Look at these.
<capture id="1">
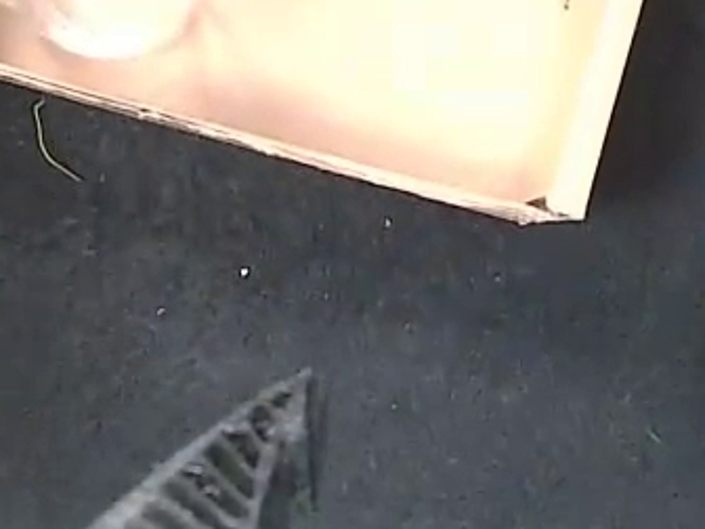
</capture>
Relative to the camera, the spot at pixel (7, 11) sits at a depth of 235 mm.
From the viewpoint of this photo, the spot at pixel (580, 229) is 227 mm away.
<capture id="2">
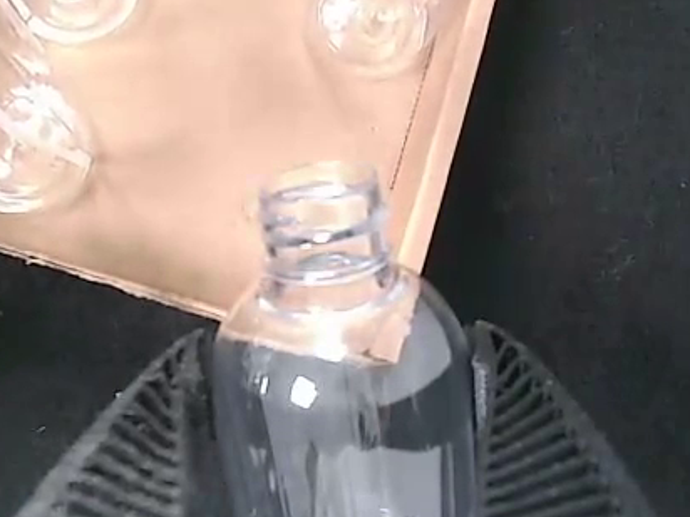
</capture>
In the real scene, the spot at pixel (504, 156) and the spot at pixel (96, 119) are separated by 124 mm, point to point.
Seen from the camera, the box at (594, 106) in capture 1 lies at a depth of 174 mm.
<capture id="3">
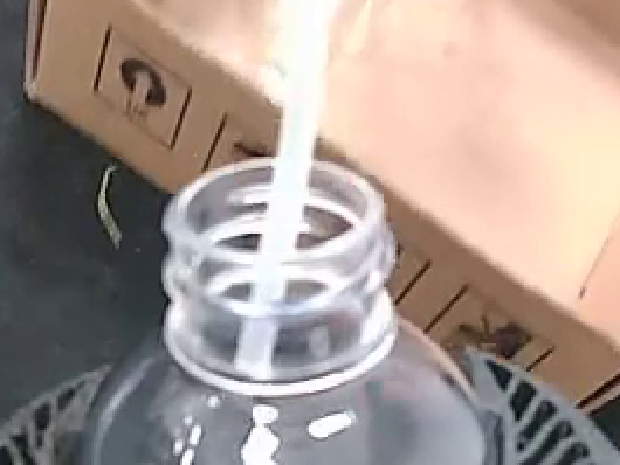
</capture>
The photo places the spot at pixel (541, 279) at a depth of 285 mm.
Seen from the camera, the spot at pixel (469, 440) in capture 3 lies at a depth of 112 mm.
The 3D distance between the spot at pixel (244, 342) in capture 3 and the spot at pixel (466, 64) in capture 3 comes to 230 mm.
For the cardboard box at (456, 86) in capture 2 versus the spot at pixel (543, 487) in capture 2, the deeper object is the cardboard box at (456, 86) in capture 2.
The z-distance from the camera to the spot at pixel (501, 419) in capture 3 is 119 mm.
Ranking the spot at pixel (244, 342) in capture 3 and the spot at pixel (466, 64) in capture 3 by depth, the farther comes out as the spot at pixel (466, 64) in capture 3.
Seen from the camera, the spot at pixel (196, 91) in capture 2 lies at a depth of 232 mm.
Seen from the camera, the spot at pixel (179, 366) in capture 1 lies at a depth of 234 mm.
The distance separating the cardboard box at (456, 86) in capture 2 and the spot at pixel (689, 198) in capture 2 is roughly 101 mm.
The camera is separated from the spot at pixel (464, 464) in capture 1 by 230 mm.
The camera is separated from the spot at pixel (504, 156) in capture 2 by 236 mm.
